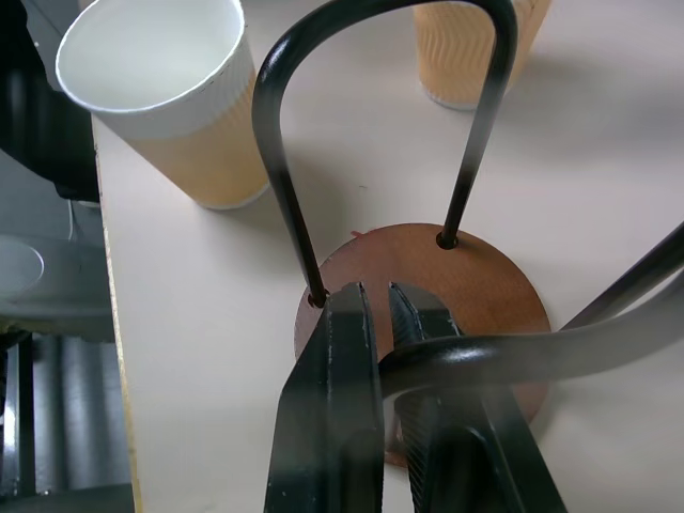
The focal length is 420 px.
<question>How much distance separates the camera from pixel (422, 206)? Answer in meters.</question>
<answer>0.210 meters.</answer>
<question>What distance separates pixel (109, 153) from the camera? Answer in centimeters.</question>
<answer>25.1 centimeters.</answer>
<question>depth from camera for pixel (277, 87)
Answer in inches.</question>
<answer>3.1 inches.</answer>
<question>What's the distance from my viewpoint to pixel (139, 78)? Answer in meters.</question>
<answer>0.183 meters.</answer>
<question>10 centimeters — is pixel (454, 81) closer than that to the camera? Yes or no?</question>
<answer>No.</answer>
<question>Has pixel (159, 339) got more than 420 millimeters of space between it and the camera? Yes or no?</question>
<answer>No.</answer>
